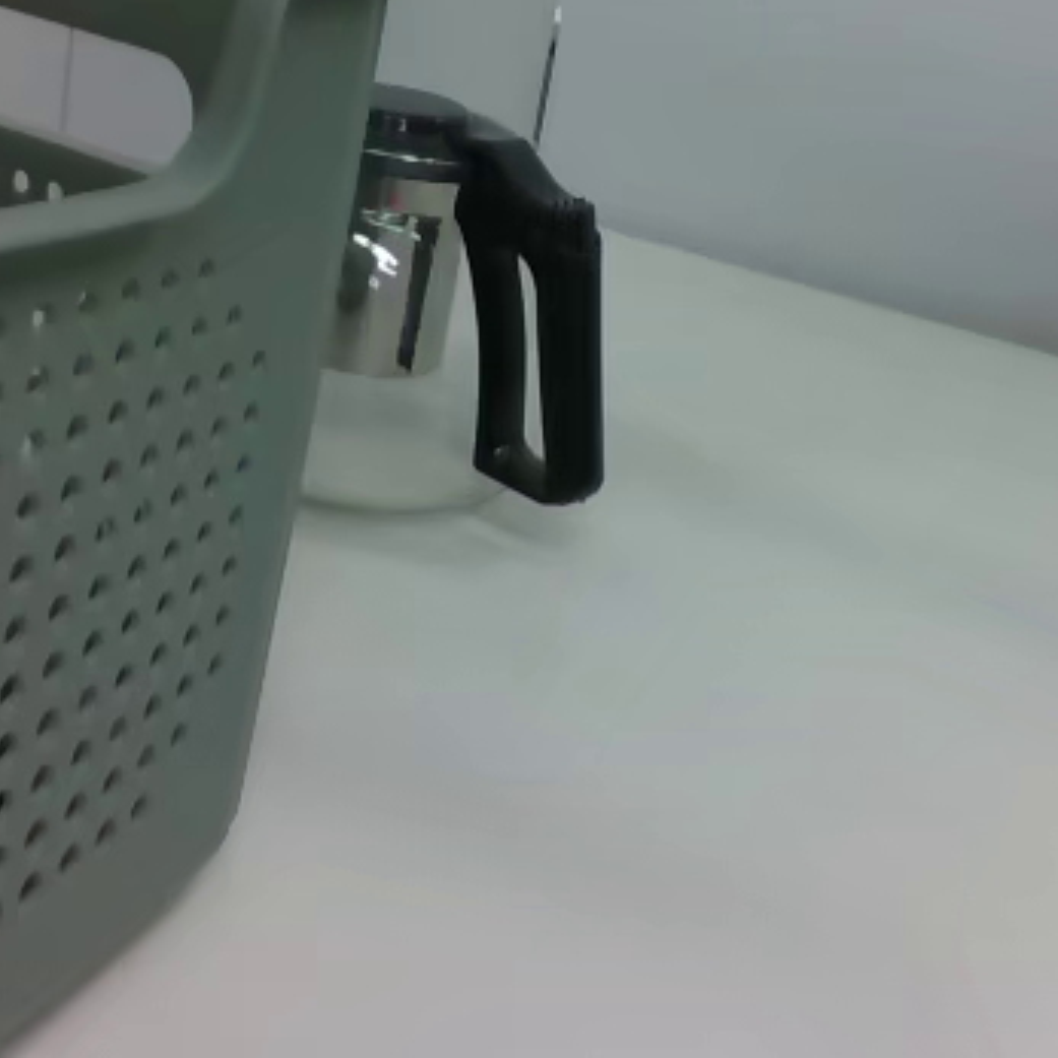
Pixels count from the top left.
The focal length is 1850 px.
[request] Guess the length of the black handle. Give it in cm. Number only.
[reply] 10.6
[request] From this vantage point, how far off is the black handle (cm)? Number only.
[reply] 53.3
